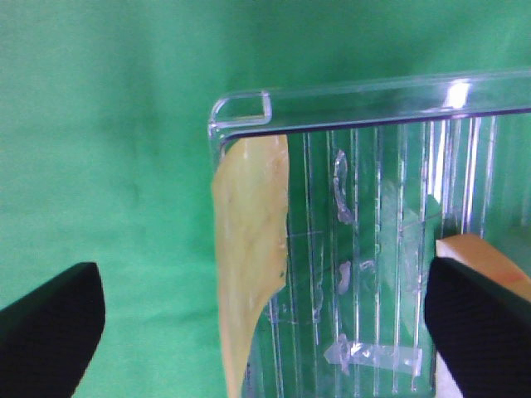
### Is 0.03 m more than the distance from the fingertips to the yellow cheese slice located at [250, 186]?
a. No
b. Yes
a

